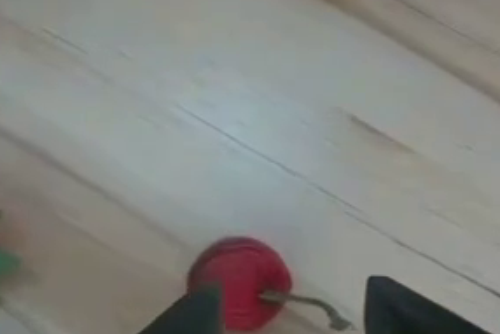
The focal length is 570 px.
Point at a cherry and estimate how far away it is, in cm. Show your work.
Position in the image: (235, 284)
Edges: (235, 332), (290, 275)
Size in the image = √((290 - 235)² + (332 - 275)²) = 79 px
Real size ≈ 1.9 cm
Distance = focal length × real size / size in the image = 570 × 1.9 / 79 = 13.7 cm
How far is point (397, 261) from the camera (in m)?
0.146
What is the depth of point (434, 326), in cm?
8.2
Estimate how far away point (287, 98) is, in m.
0.154
